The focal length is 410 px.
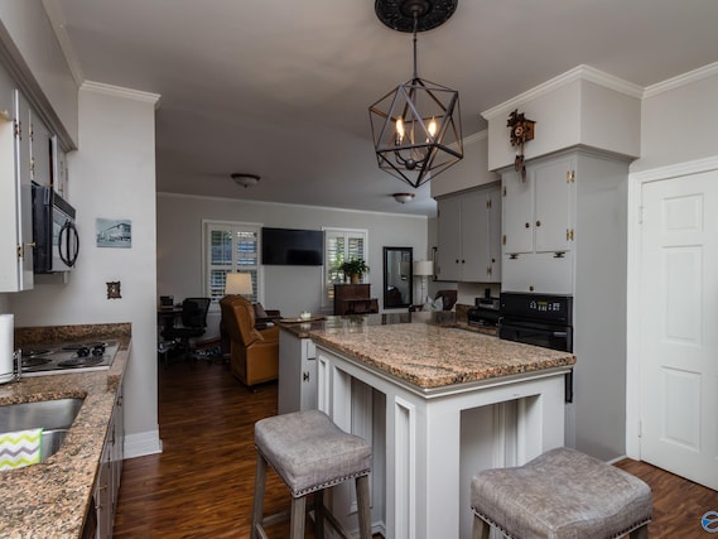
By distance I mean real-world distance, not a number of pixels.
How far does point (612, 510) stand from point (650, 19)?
2.28 meters

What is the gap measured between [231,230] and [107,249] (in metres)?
4.45

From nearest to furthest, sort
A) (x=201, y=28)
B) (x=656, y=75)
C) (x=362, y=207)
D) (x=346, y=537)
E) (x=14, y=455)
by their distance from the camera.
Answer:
(x=14, y=455)
(x=346, y=537)
(x=201, y=28)
(x=656, y=75)
(x=362, y=207)

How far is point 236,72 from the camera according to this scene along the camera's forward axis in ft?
8.70

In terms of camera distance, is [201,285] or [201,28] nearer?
[201,28]

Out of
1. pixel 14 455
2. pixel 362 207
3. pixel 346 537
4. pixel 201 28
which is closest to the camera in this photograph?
pixel 14 455

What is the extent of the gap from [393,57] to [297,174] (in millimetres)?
3162

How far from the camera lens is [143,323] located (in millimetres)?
2979

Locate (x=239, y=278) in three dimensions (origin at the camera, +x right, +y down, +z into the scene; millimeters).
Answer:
(-1825, 135, 6335)

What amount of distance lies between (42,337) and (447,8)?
10.0ft

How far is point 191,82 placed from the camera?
2.80 m

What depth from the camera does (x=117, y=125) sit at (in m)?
2.91

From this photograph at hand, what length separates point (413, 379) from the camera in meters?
1.27

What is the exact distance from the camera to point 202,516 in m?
2.27

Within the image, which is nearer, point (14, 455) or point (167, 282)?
point (14, 455)

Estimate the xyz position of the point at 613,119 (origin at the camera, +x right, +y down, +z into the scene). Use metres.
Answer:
(1.71, -1.01, 2.68)

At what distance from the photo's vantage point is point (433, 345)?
174 centimetres

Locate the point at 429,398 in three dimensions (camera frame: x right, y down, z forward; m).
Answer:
(0.22, 0.41, 1.28)

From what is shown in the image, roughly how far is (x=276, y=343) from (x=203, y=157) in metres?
2.26

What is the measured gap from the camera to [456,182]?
3981mm

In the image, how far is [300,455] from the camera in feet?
4.78

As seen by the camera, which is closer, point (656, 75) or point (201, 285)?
point (656, 75)

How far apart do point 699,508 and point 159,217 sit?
7.20 m
